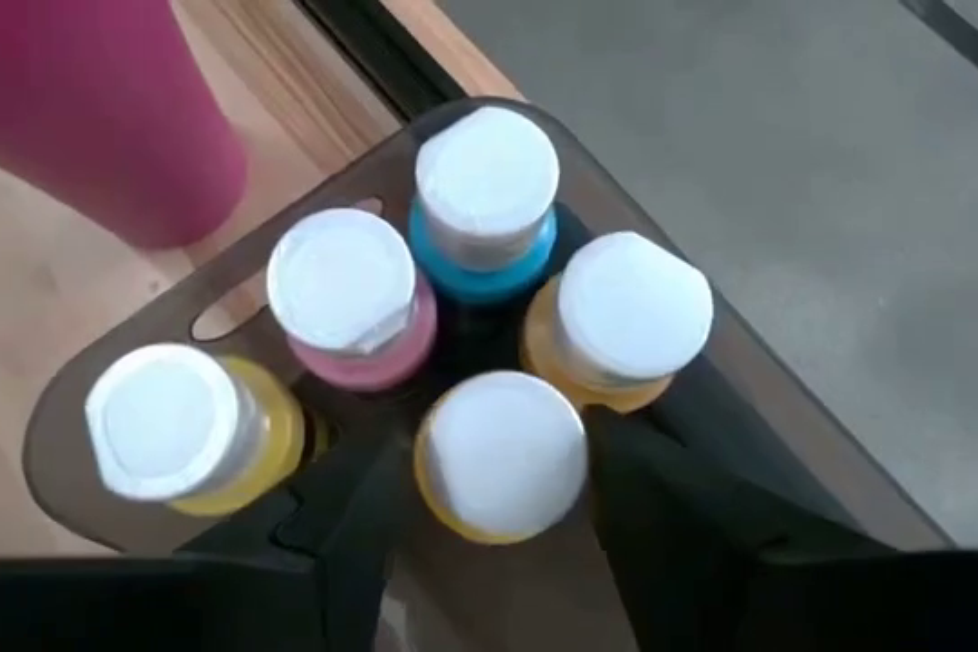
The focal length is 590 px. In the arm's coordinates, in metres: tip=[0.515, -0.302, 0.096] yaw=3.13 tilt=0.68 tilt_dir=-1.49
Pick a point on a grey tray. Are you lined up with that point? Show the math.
Grey tray: at (761, 451)
Spot straight below the gripper: (503, 428)
Gap right in the image ≈ 0.080 m
Gap up in the image ≈ 0.003 m
Image right, in the arm's axes = (cos(yaw), sin(yaw)) = (cos(3.13), sin(3.13)) = (-1.000, 0.012)
Image up, in the arm's axes = (-sin(yaw), cos(yaw)) = (-0.012, -1.000)
Move = gap right × image right + gap up × image up = 0.080 × (-1.000, 0.012) + 0.003 × (-0.012, -1.000) = (-0.080, -0.002) m
New position = tip + move = (0.515, -0.302) + (-0.080, -0.002) = (0.435, -0.304) m
Distance to move = √((-0.080)² + (-0.002)²) = 0.080 m
Lined up (within 0.02 m)? 0.080 ≥ 0.02, so no
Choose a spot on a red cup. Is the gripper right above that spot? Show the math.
Red cup: at (53, 109)
Spot straight below the gripper: (503, 428)
Gap right in the image ≈ -0.104 m
Gap up in the image ≈ 0.074 m
Image right, in the arm's axes = (cos(yaw), sin(yaw)) = (cos(3.13), sin(3.13)) = (-1.000, 0.012)
Image up, in the arm's axes = (-sin(yaw), cos(yaw)) = (-0.012, -1.000)
Move = gap right × image right + gap up × image up = -0.104 × (-1.000, 0.012) + 0.074 × (-0.012, -1.000) = (0.103, -0.075) m
New position = tip + move = (0.515, -0.302) + (0.103, -0.075) = (0.618, -0.377) m
Distance to move = √(0.103² + (-0.075)²) = 0.127 m
Lined up (within 0.02 m)? 0.127 ≥ 0.02, so no
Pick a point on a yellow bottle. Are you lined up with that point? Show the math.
Yellow bottle: at (500, 459)
Spot straight below the gripper: (503, 428)
Gap right in the image ≈ -0.001 m
Gap up in the image ≈ -0.007 m
Image right, in the arm's axes = (cos(yaw), sin(yaw)) = (cos(3.13), sin(3.13)) = (-1.000, 0.012)
Image up, in the arm's axes = (-sin(yaw), cos(yaw)) = (-0.012, -1.000)
Move = gap right × image right + gap up × image up = -0.001 × (-1.000, 0.012) + (-0.007) × (-0.012, -1.000) = (0.001, 0.007) m
New position = tip + move = (0.515, -0.302) + (0.001, 0.007) = (0.516, -0.295) m
Distance to move = √(0.001² + 0.007²) = 0.007 m
Lined up (within 0.02 m)? 0.007 < 0.02, so yes
